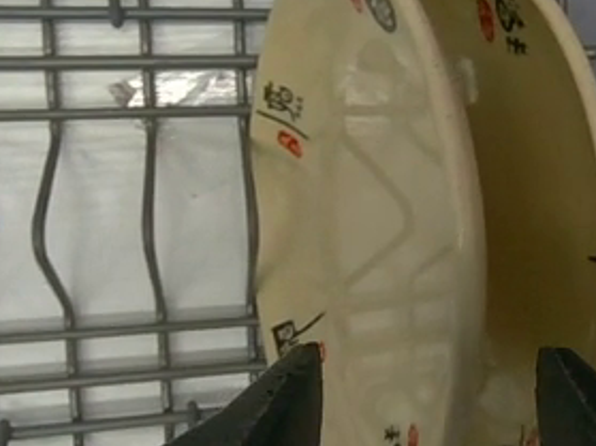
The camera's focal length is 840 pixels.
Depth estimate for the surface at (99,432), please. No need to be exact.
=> About 290 mm
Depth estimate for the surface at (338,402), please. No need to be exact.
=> About 235 mm
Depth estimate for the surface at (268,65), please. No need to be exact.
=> About 255 mm
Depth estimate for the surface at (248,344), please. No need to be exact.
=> About 292 mm
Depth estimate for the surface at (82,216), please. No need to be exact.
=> About 283 mm
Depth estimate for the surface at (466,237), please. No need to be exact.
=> About 150 mm
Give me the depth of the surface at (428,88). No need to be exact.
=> About 152 mm
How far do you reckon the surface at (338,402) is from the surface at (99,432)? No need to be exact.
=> About 96 mm
